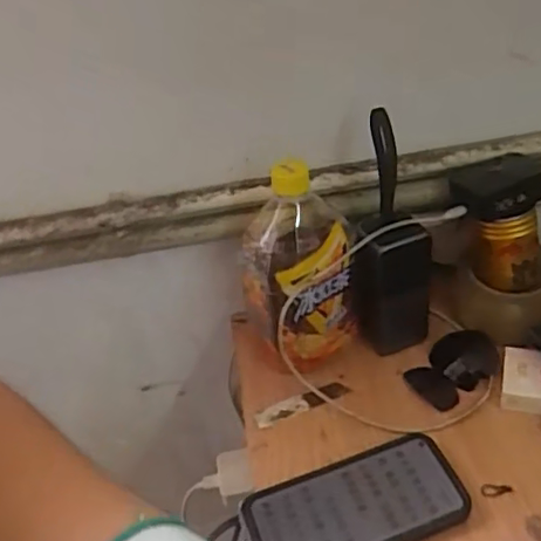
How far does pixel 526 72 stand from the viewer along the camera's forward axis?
638mm

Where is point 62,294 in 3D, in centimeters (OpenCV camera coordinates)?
(-20.0, 2.3, 67.8)

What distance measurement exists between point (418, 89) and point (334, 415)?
319 millimetres

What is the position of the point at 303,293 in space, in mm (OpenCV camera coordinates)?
(28, 19, 580)

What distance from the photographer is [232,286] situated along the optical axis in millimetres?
727

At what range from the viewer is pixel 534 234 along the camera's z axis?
623 mm

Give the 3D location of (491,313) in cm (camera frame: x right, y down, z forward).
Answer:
(20.6, 4.0, 63.9)

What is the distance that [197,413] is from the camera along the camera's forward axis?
2.791 feet

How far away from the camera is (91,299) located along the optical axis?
69.2 centimetres

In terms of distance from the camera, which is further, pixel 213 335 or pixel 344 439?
pixel 213 335

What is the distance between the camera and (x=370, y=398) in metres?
0.627

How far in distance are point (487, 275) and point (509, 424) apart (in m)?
0.148

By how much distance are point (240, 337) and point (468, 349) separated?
0.746 ft

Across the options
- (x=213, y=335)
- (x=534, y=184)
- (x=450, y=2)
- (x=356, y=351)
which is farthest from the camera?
(x=213, y=335)

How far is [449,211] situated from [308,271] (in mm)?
154

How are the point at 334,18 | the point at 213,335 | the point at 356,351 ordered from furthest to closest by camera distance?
the point at 213,335, the point at 356,351, the point at 334,18

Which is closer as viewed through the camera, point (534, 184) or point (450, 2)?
point (450, 2)

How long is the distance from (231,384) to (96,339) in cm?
17.7

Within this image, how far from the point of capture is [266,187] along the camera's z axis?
62.1 centimetres

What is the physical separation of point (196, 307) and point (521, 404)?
337 millimetres

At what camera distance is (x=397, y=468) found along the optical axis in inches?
21.76

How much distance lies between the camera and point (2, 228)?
24.53 inches

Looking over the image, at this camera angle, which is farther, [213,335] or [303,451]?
[213,335]
